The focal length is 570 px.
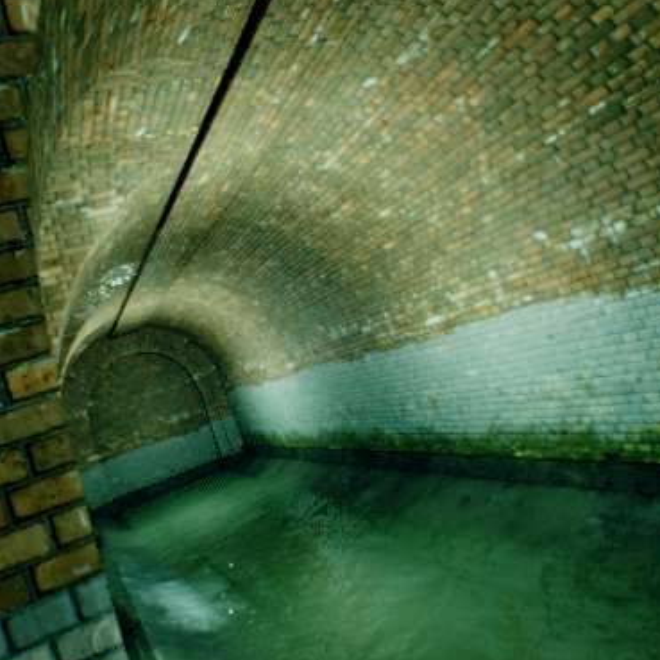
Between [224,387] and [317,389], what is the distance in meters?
6.20

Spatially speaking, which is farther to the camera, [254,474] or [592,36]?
[254,474]

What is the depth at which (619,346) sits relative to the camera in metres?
5.30

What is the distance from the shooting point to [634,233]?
4856mm

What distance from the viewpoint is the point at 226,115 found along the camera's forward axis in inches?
187

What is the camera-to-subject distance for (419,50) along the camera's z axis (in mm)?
4643

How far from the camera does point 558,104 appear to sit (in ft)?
15.4

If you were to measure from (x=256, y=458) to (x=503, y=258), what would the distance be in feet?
34.4

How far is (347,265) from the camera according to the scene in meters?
8.29

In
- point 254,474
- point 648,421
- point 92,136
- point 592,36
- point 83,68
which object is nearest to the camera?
point 83,68

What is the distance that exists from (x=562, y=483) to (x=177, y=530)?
27.3 feet

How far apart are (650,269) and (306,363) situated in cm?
703

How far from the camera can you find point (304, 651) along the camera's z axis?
5.06m

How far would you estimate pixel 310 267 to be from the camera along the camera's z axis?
898cm

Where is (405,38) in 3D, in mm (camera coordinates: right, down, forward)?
(560, -2258, 4519)

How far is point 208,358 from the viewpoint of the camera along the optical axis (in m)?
16.4

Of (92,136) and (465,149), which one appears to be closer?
(92,136)

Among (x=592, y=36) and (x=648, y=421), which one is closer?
(x=592, y=36)

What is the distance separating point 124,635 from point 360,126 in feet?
18.6

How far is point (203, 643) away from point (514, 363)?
4.35 meters

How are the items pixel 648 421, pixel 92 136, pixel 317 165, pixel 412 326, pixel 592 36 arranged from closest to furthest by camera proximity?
pixel 592 36 → pixel 92 136 → pixel 648 421 → pixel 317 165 → pixel 412 326

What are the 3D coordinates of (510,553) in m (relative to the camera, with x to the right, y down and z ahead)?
(1.73, 2.18, 5.72)

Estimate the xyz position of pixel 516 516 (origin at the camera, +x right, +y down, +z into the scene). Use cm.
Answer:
(195, 198, 626)
